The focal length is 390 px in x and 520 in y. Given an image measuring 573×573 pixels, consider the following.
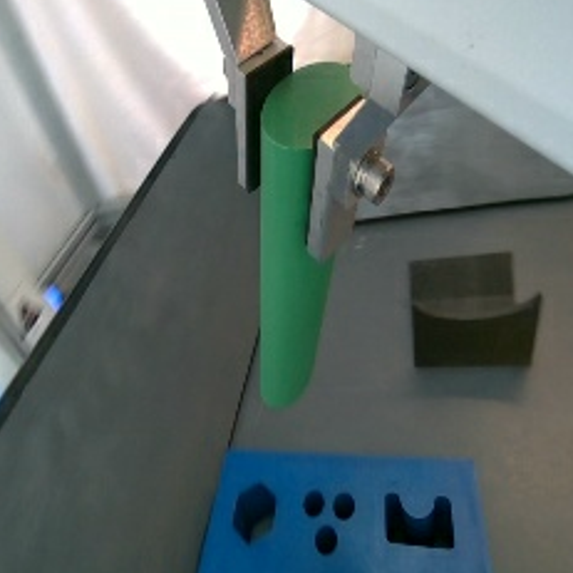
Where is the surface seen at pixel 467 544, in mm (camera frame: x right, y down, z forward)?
(136, 146, 298)

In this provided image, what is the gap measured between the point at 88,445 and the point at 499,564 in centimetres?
37.4

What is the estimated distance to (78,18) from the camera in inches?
30.19

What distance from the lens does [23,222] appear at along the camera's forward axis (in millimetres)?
814

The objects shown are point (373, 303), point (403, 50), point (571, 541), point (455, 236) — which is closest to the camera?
point (403, 50)

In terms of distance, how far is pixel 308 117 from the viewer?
0.12 meters

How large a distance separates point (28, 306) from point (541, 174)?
74.4 cm

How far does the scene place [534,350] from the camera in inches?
17.22

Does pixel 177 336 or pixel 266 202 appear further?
pixel 177 336

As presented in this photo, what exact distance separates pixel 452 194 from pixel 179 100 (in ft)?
1.87

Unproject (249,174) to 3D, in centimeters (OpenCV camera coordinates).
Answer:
(-1.4, -3.2, 14.7)

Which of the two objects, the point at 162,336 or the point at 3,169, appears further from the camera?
the point at 3,169

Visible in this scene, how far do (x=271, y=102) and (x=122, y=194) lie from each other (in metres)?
0.95

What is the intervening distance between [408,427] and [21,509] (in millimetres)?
369

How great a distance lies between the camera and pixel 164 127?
867mm

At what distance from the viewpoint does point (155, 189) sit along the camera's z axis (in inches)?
21.32

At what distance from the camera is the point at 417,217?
0.62 meters

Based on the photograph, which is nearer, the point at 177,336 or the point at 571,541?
the point at 571,541

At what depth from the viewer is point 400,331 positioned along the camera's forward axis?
49.9cm

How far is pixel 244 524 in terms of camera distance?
1.230 feet

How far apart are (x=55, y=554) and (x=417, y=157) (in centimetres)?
59.6

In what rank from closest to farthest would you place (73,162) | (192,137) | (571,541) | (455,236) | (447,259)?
(571,541), (447,259), (455,236), (192,137), (73,162)

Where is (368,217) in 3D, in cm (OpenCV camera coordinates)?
(13.3, -8.5, 63.8)
